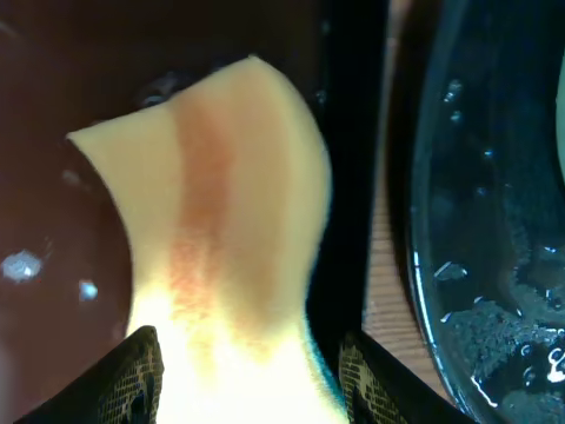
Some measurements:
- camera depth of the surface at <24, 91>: 11 centimetres
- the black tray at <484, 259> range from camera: 18 centimetres
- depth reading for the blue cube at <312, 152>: not visible
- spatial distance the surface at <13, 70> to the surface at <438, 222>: 17 centimetres
